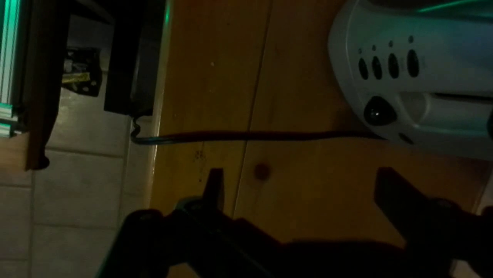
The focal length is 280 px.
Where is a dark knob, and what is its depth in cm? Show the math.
Location: (380, 111)
Edge pixels: (367, 103), (390, 123)
Size in pixels = √((390 - 367)² + (123 - 103)²) = 30 px
Physical size ≈ 2.3 cm
Depth = focal length × physical size / size in pixels = 280 × 2.3 / 30 = 21.5 cm
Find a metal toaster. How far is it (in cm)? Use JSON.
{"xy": [439, 83], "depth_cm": 16.4}
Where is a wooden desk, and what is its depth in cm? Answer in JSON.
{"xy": [208, 96], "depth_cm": 25.0}
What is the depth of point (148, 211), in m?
0.108
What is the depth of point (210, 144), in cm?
25.9
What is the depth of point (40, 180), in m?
1.086
